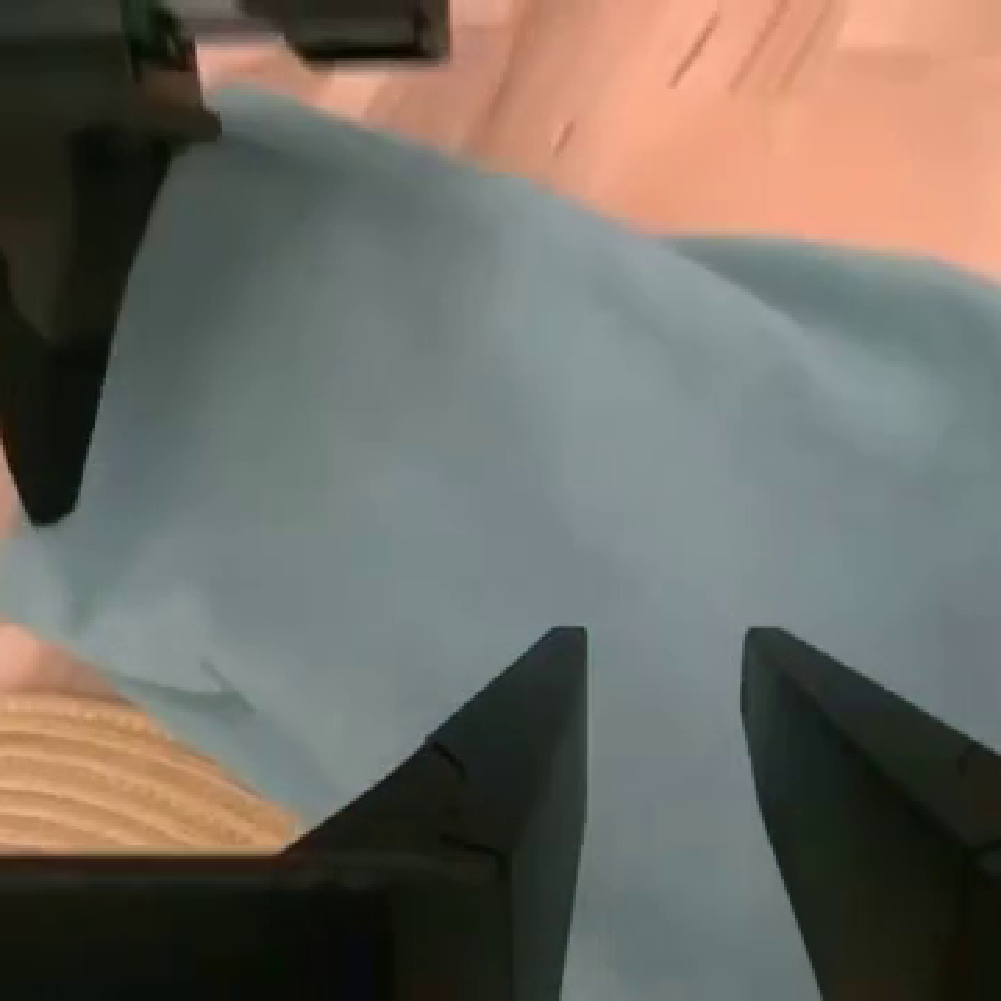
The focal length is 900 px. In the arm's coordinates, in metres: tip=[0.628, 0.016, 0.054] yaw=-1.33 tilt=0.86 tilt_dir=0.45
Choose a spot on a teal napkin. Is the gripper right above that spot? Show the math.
Teal napkin: at (490, 418)
Spot straight below the gripper: (706, 746)
Offset right in the picture ≈ -0.037 m
Offset up in the picture ≈ 0.064 m
Picture right, in the arm's axes = (cos(yaw), sin(yaw)) = (cos(-1.33), sin(-1.33)) = (0.238, -0.971)
Picture up, in the arm's axes = (-sin(yaw), cos(yaw)) = (0.971, 0.238)
Move = offset right × picture right + offset up × picture up = -0.037 × (0.238, -0.971) + 0.064 × (0.971, 0.238) = (0.053, 0.051) m
New position = tip + move = (0.628, 0.016) + (0.053, 0.051) = (0.681, 0.067) m
Length of the move = √(0.053² + 0.051²) = 0.074 m
Lined up (within 0.02 m)? 0.074 ≥ 0.02, so no
